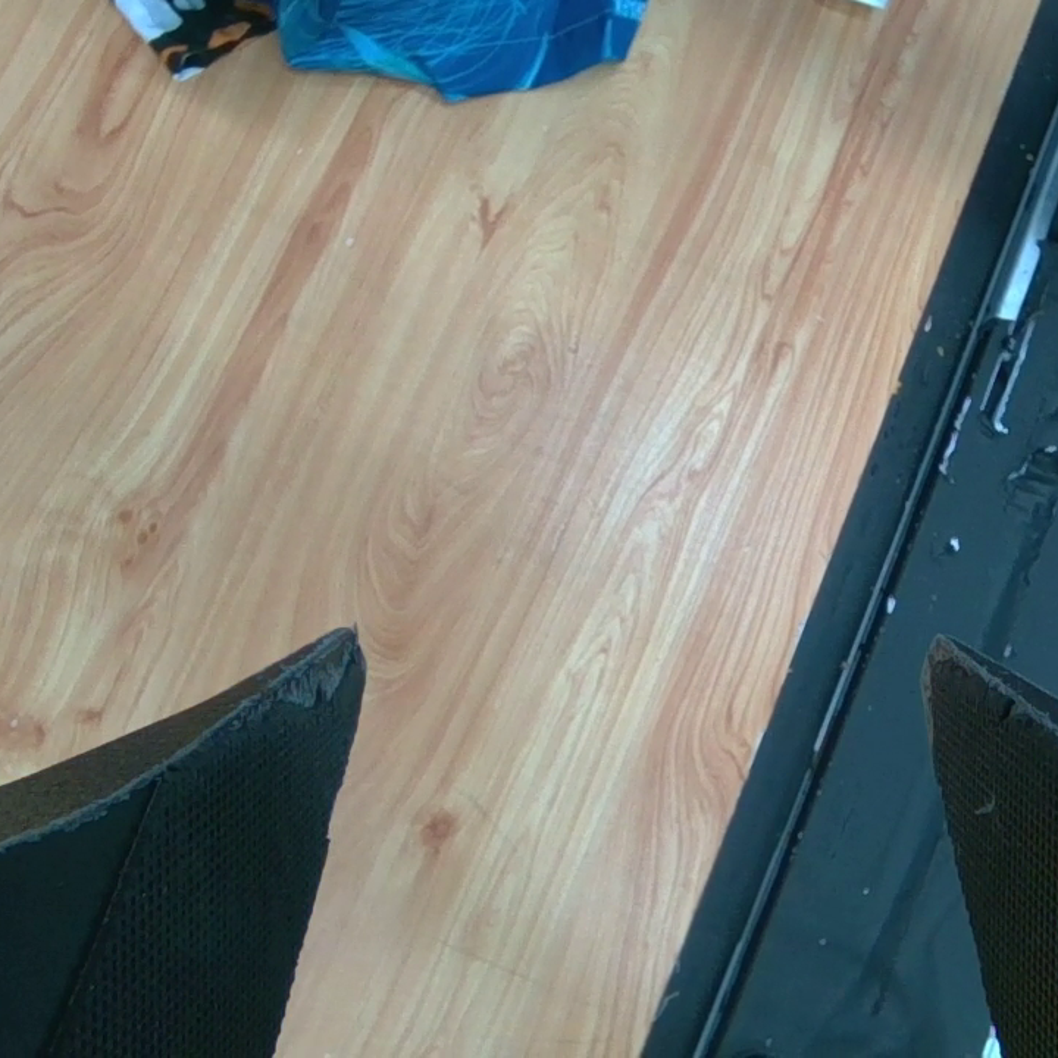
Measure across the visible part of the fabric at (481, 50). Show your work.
True size ≈ 15.0 cm
Opposite edges: (282, 50), (628, 50)
Apparent size = 628 - 282 = 346 px
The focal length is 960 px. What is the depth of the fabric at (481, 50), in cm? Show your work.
Depth = focal length · true size / apparent size = 960 · 15.0 / 346 = 41.6 cm
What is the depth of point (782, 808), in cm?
42.3
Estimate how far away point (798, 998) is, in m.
0.412
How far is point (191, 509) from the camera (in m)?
0.382
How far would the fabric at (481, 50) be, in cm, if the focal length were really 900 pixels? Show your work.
Depth = focal length · true size / apparent size = 900 · 15.0 / 346 = 39.0 cm
